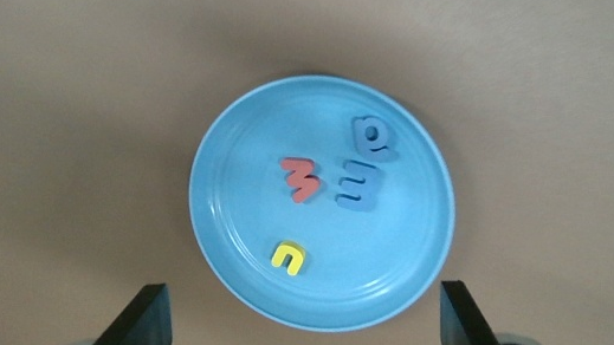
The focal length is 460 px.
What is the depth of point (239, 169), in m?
0.357
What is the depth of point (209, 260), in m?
0.352
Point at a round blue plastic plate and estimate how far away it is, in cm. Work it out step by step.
Location: (372, 230)
Edges: (191, 203), (453, 203)
Size in the image = 453 − 191 = 262 px
True size ≈ 19.5 cm
Distance = focal length × true size / size in the image = 460 × 19.5 / 262 = 34.2 cm
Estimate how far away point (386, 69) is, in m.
0.332
